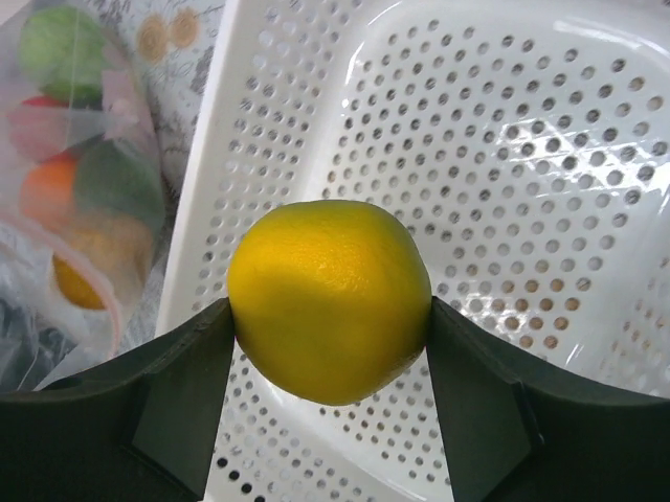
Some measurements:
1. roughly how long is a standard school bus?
about 11 to 12 metres
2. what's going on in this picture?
a dark two-fingered gripper is holding a shiny yellow roundish thing over a white basket full of holes, with a clear bag of colourful items off to the left.
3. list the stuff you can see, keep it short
yellow roundish object, gripper fingers, white perforated basket, clear plastic bag of colourful items, speckled surface
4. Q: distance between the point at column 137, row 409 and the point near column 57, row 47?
0.35 metres
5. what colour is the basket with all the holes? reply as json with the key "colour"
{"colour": "white"}
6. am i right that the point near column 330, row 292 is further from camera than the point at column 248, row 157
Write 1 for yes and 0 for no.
0
